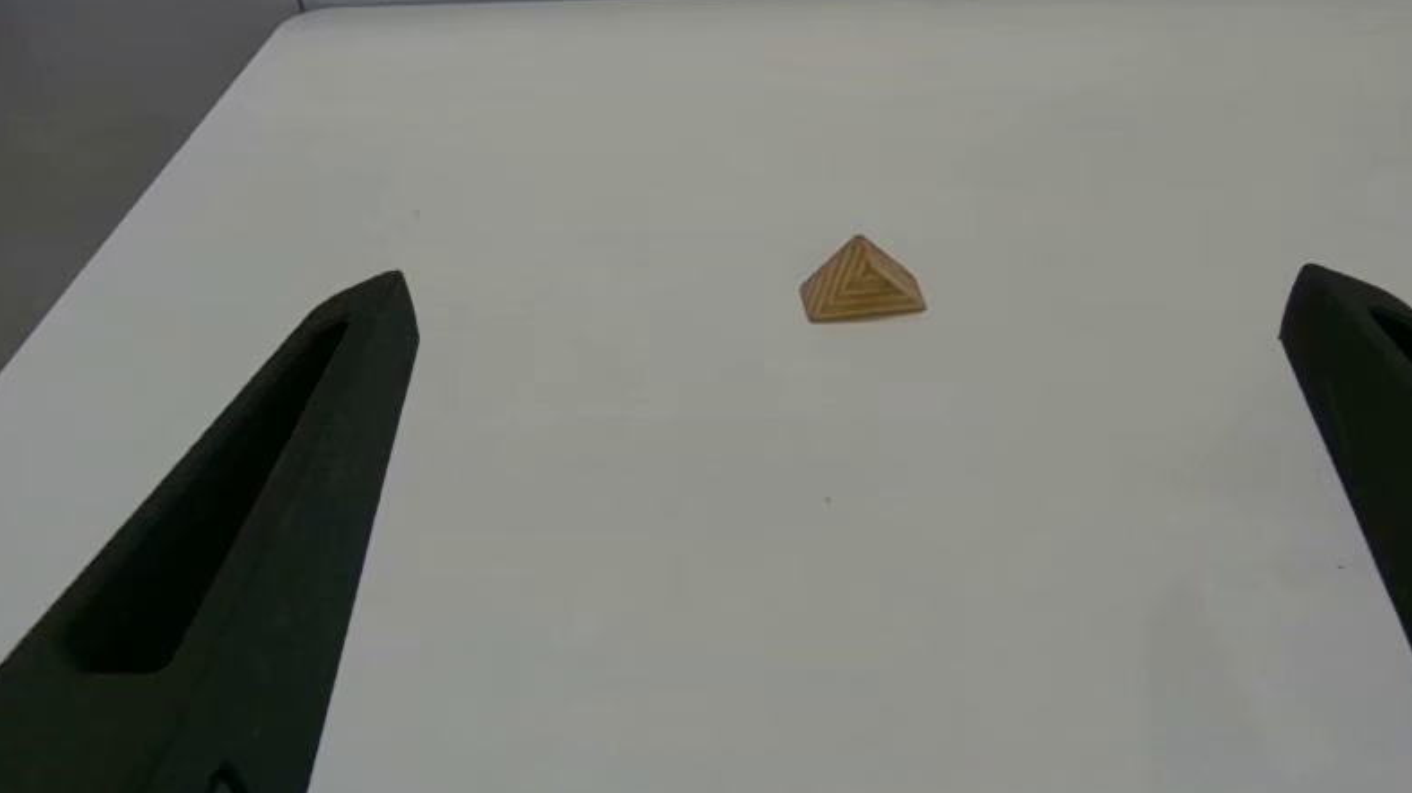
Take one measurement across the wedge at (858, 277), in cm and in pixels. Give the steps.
Physical size: about 4.4 cm
Endpoints: (801, 286), (909, 271)
Size in pixels = sqrt((909 - 801)^2 + (286 - 271)^2) = 109 px
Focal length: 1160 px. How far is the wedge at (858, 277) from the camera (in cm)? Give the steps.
Distance = focal length * physical size / size in pixels = 1160 * 4.4 / 109 = 46.8 cm
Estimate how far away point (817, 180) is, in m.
0.543
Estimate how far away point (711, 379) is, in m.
0.437
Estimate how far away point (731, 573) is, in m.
0.365
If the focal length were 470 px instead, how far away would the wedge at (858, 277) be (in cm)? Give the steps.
Distance = focal length * physical size / size in pixels = 470 * 4.4 / 109 = 19.0 cm
